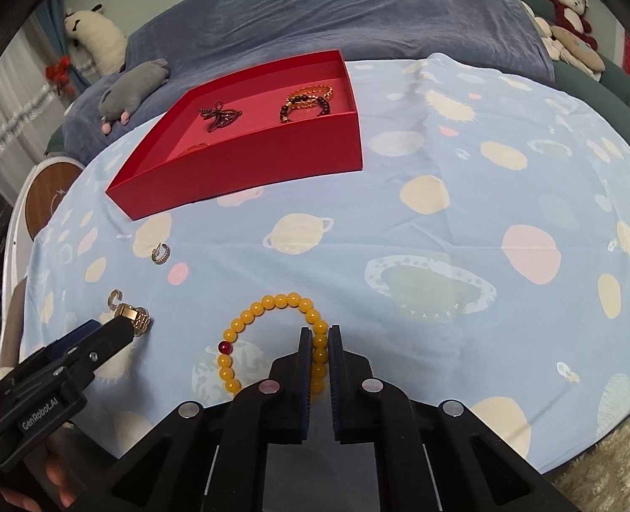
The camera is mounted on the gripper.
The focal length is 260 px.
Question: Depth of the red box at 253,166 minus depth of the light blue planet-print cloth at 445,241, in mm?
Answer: 43

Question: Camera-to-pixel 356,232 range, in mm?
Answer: 154

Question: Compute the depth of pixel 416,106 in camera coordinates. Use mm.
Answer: 222

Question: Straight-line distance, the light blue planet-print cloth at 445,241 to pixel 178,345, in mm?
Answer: 173

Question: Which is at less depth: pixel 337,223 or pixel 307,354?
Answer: pixel 307,354

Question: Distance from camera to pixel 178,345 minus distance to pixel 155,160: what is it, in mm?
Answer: -122

